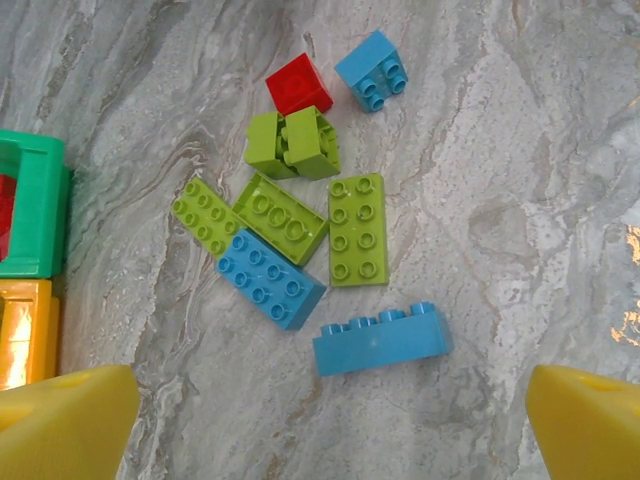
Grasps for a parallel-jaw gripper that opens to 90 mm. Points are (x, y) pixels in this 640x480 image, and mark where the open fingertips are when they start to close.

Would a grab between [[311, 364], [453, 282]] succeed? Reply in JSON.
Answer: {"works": true}

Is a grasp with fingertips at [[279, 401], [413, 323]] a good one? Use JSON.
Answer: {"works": false, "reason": "finger_hits_object"}

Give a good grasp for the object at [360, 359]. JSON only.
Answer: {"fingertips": [[376, 294], [398, 384]]}

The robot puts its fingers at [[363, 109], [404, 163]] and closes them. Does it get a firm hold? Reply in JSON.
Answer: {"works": false, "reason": "finger_hits_object"}

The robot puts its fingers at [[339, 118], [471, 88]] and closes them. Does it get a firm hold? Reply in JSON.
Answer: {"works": false, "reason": "slips"}

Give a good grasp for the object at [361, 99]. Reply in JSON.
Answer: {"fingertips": [[347, 112], [408, 51]]}

